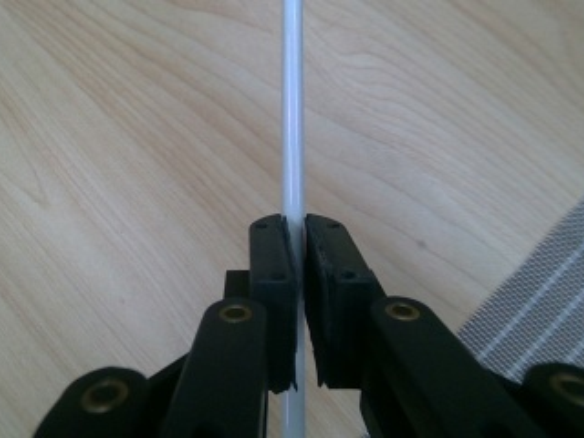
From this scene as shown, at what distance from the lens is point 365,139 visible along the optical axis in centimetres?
18.5

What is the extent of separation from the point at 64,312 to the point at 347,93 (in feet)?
0.534

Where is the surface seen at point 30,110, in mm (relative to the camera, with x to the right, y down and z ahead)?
(-127, -53, 182)

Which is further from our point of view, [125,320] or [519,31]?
[519,31]

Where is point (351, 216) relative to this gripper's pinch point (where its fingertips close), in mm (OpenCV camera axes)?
(26, -8, 66)

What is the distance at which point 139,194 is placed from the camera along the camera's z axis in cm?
17.8

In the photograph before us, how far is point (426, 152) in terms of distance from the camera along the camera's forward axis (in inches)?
7.26

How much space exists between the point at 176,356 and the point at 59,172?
10.1cm

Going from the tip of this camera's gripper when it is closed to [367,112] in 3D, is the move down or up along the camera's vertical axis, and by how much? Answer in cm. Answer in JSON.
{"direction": "up", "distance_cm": 5.6}

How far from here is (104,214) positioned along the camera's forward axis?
0.576ft

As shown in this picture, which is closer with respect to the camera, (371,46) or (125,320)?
(125,320)

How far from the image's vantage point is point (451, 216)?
18.0 cm

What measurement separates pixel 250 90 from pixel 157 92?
45 mm

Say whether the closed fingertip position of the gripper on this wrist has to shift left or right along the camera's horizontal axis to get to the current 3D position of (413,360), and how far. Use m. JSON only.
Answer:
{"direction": "right", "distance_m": 0.018}

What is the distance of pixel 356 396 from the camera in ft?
0.547

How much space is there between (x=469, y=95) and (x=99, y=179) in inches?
6.93

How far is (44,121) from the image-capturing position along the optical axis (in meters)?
0.182

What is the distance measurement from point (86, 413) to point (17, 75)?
19.9 centimetres

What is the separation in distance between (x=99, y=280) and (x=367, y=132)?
0.455 ft

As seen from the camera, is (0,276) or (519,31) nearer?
(0,276)

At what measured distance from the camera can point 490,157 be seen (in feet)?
0.606

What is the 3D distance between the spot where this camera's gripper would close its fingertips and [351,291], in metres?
0.041

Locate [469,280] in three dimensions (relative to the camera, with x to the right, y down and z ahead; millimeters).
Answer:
(76, 26, 176)

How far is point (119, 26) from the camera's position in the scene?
190 mm

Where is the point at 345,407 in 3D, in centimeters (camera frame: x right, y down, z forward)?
(2.2, 7.8, 16.6)
